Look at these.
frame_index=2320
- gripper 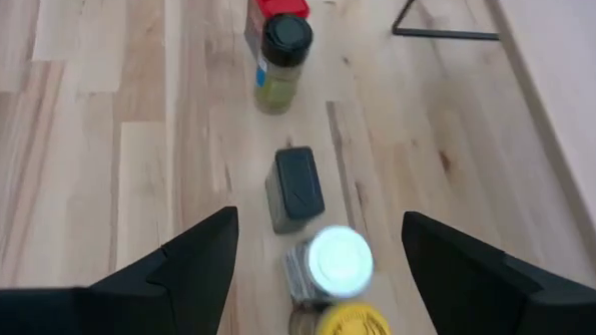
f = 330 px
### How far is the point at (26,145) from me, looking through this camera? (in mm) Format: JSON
{"result_mm": 301}

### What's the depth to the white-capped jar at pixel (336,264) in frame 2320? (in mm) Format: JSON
{"result_mm": 216}

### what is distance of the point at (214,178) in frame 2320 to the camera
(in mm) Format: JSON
{"result_mm": 329}

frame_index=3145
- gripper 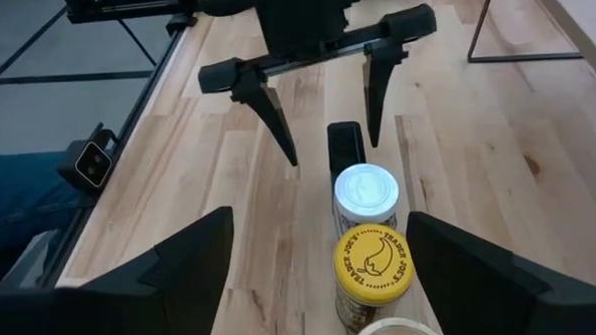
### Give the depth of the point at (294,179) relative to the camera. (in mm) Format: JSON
{"result_mm": 377}

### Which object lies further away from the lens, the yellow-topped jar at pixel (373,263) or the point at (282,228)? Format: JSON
{"result": "point at (282,228)"}

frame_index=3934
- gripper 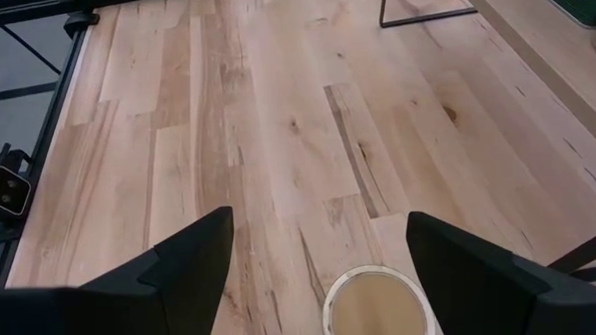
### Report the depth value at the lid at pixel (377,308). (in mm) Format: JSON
{"result_mm": 174}

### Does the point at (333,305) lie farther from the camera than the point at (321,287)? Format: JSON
{"result": false}

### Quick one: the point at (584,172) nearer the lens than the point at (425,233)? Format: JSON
{"result": false}

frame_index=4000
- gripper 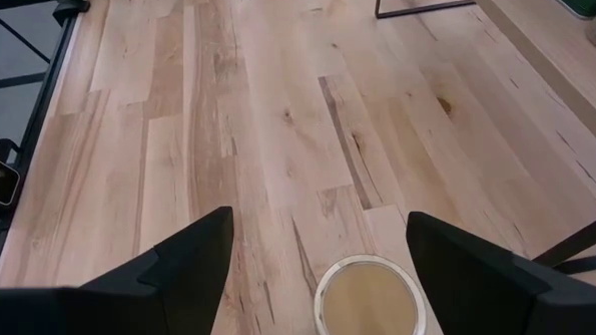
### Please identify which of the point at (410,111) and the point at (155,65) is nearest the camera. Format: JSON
{"result": "point at (410,111)"}

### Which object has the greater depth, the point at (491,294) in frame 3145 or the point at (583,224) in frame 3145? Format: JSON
{"result": "point at (583,224) in frame 3145"}

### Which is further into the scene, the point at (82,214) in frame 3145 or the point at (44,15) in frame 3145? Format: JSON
{"result": "point at (44,15) in frame 3145"}

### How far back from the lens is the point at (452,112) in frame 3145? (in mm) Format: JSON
{"result_mm": 413}

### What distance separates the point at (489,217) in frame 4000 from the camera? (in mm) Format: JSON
{"result_mm": 312}

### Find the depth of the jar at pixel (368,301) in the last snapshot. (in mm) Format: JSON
{"result_mm": 173}

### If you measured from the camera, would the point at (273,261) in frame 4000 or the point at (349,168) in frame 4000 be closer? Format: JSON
{"result": "point at (273,261) in frame 4000"}

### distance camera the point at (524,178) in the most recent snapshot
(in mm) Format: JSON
{"result_mm": 332}

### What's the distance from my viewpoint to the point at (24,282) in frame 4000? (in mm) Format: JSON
{"result_mm": 299}

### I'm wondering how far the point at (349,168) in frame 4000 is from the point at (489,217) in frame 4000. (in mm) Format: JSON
{"result_mm": 142}

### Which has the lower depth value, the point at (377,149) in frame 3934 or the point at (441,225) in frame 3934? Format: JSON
{"result": "point at (441,225) in frame 3934"}

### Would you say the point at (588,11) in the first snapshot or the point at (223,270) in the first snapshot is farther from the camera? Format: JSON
{"result": "point at (588,11) in the first snapshot"}

